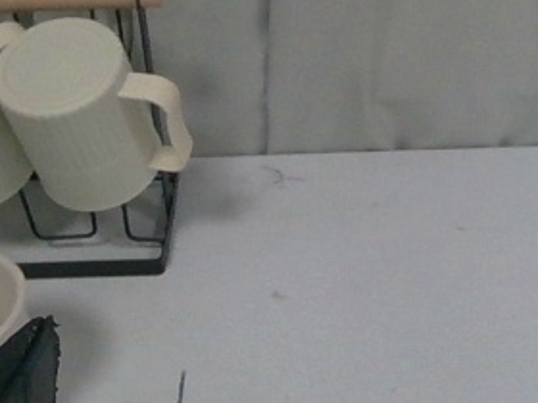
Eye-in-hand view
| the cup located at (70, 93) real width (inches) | 3.1 |
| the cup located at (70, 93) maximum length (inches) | 4.7 |
